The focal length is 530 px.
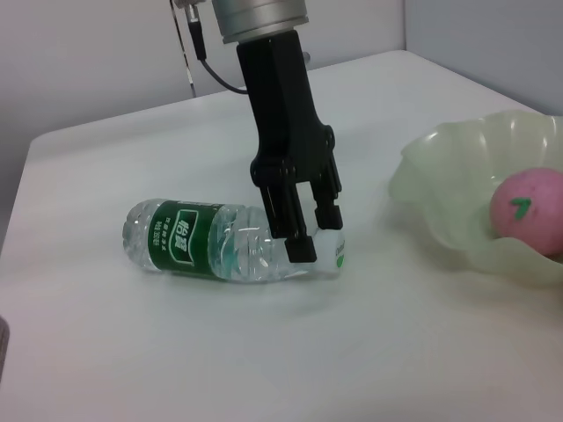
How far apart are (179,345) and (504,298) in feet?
0.76

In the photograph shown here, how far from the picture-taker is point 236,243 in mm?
401

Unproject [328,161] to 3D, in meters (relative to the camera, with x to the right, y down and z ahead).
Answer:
(0.028, -0.035, 0.362)

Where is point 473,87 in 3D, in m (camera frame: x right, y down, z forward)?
(0.244, -0.164, 0.703)

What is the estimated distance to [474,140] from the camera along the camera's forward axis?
0.49 m

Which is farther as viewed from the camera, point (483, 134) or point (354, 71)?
point (354, 71)

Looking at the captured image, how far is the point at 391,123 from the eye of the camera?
0.65 meters

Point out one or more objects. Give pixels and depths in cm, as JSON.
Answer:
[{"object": "bottle", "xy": [207, 247], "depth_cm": 40.4}]

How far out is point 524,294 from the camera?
376 millimetres

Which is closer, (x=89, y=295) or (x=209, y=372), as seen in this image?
(x=209, y=372)

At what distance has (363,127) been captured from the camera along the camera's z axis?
2.124ft

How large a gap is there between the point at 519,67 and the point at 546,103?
0.188 feet

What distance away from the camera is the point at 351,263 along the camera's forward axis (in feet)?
1.41

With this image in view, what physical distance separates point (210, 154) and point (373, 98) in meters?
0.24

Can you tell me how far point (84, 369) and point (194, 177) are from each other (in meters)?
0.27

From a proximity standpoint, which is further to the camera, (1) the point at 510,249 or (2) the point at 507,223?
(2) the point at 507,223

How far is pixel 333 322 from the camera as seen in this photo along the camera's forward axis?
378 millimetres

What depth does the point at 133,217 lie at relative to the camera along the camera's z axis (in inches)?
17.34
